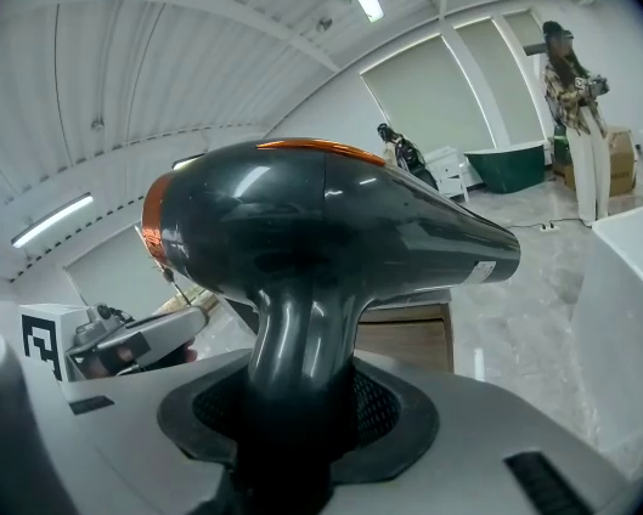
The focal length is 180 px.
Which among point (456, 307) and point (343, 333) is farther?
point (456, 307)

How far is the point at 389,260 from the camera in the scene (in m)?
0.074

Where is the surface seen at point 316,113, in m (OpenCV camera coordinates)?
(-0.041, -2.671, 2.904)

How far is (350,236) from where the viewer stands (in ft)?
0.224

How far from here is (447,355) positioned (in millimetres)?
472

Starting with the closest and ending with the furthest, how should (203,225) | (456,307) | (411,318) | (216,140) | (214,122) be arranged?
1. (203,225)
2. (411,318)
3. (456,307)
4. (214,122)
5. (216,140)

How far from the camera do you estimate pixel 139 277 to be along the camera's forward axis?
2.700m

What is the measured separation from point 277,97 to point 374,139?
72.21 inches

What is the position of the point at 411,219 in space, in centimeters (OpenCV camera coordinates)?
(3.8, -1.6, 7.3)

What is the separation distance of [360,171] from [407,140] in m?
2.692

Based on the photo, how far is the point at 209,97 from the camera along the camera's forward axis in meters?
1.642

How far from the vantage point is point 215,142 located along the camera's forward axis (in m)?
2.694

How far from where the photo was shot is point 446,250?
79 mm

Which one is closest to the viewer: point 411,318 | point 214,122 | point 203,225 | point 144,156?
point 203,225

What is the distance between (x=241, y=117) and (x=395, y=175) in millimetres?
3667

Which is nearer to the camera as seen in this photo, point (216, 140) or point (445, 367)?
point (445, 367)

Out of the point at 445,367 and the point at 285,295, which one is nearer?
the point at 285,295

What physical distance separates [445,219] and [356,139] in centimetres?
359.4

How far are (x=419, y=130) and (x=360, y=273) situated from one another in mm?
3573

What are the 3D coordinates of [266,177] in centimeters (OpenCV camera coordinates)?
(-2.0, -3.0, 6.5)

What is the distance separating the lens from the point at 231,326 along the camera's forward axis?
3066 millimetres

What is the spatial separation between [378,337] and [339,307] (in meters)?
0.611

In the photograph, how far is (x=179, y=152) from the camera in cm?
221.9
